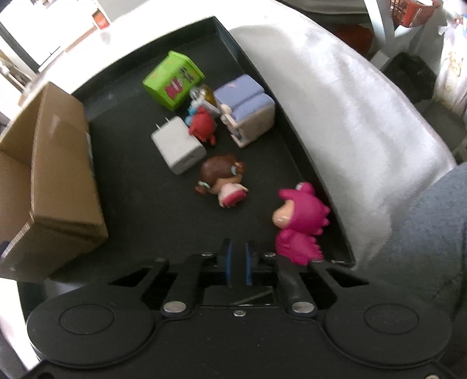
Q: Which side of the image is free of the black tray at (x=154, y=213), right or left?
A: Right.
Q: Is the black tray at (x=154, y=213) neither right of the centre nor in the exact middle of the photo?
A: Yes.
